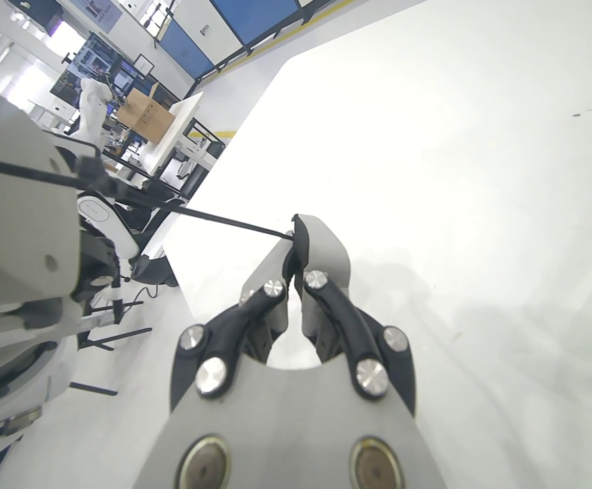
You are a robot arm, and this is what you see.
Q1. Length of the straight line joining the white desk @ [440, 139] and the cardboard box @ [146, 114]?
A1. About 1662 mm.

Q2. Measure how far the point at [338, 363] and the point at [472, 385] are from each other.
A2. About 124 mm.

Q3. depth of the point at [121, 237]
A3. About 1473 mm.

